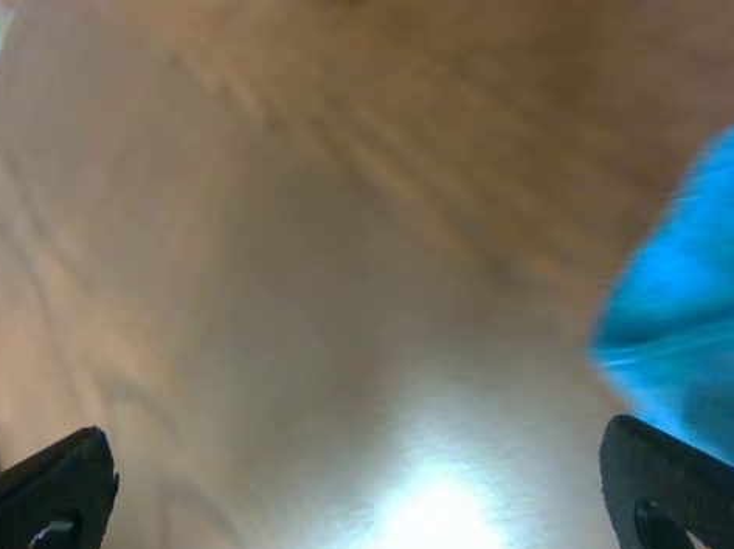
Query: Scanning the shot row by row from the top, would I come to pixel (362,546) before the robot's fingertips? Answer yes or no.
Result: No.
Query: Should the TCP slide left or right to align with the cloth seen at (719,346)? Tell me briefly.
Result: Measured against the claw, the cloth seen at (719,346) lies right.
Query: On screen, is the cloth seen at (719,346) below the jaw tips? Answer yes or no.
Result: No.
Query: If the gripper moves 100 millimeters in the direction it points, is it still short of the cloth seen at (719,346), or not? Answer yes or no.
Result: No
